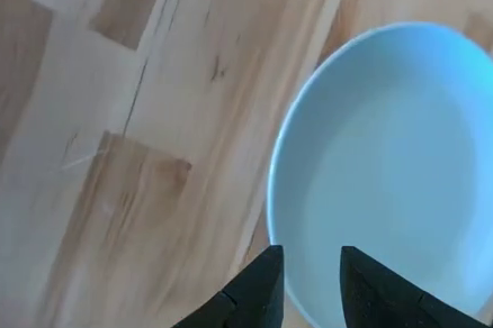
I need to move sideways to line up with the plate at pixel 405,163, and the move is 2.7 in right.
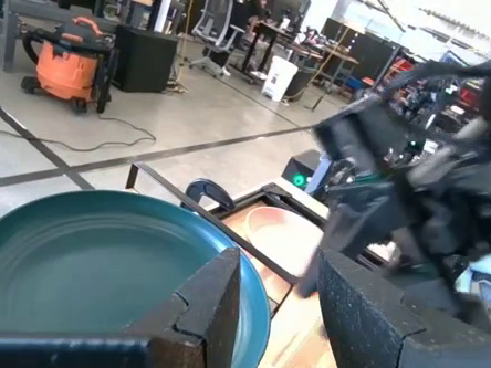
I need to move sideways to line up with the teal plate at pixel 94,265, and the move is 5.1 in left.
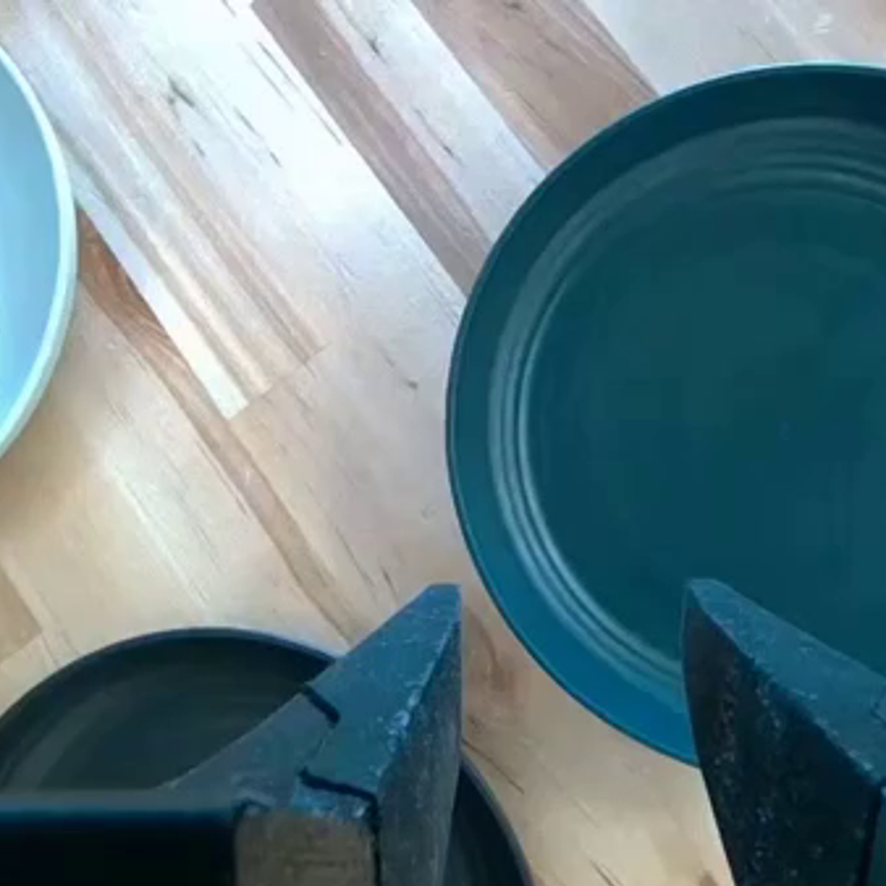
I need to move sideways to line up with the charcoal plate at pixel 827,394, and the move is 3.4 in right.
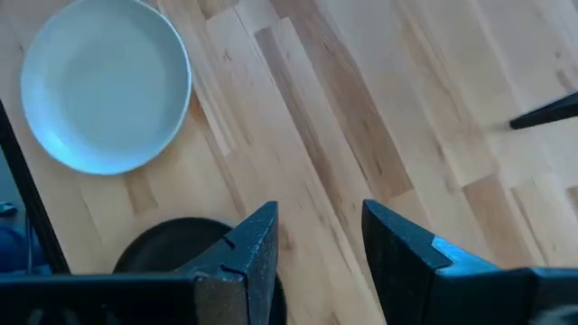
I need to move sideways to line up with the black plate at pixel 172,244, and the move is 5.8 in left.
